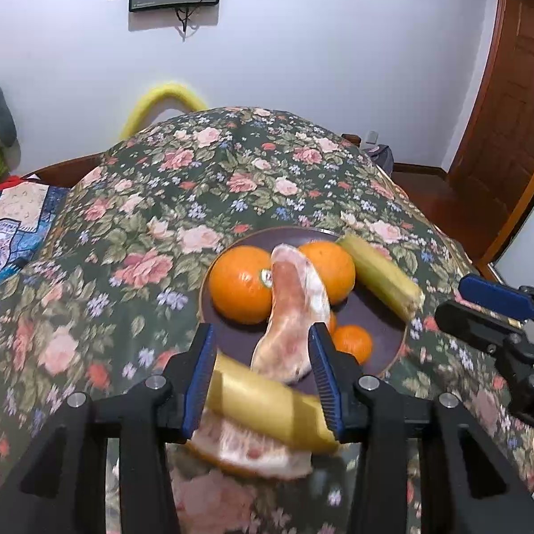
Would the tangerine at <239, 278> make it through a 10 centimetres-wide passage?
Options: No | Yes

Yes

Which sits closer to the camera, the dark purple plate at <363, 310> or the peeled pomelo segment at <301, 304>, in this frame?
Options: the dark purple plate | the peeled pomelo segment

the peeled pomelo segment

From where this photo was taken, how far away is the tangerine at <239, 278>?
Options: 11.6 centimetres | 20.6 centimetres

20.6 centimetres

Tell me how far it is between the dark purple plate at <363, 310> and the peeled pomelo segment at <301, 304>.
Options: 9.5 centimetres | 4.6 centimetres

9.5 centimetres

